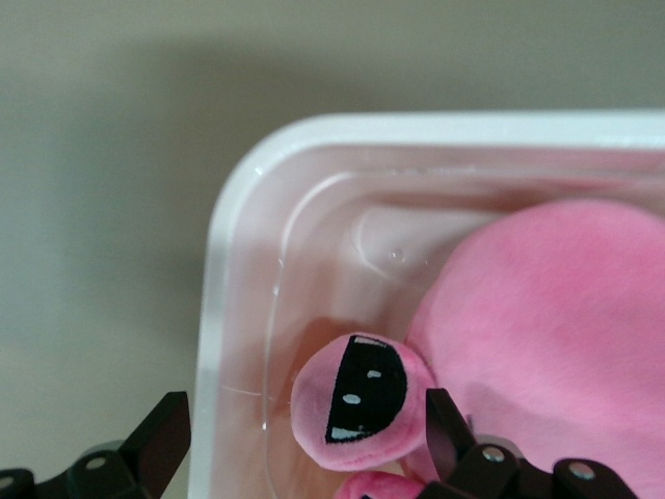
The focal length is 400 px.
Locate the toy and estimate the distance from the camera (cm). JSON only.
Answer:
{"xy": [561, 332], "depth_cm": 18.1}

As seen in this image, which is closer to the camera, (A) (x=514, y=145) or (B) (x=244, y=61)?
(A) (x=514, y=145)

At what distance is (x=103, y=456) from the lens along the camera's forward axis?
0.106m

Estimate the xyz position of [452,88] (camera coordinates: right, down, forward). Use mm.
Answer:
(85, -118, 290)

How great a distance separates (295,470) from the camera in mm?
251

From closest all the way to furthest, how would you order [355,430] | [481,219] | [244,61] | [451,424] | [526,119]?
1. [451,424]
2. [526,119]
3. [355,430]
4. [481,219]
5. [244,61]

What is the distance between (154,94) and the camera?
377 millimetres

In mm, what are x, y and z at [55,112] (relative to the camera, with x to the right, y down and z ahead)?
(-294, -146, 419)

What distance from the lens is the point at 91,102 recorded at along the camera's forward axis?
1.323ft

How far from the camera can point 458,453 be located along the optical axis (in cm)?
11.2

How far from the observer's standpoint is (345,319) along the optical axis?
11.95 inches

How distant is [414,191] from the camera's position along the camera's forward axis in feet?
0.858

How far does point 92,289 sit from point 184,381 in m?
0.138

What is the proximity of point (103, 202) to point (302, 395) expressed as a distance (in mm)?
321

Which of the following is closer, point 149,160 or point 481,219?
point 481,219

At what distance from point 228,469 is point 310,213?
0.462 feet

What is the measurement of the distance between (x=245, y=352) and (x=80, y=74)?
0.377 m

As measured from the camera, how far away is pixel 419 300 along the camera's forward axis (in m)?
0.296
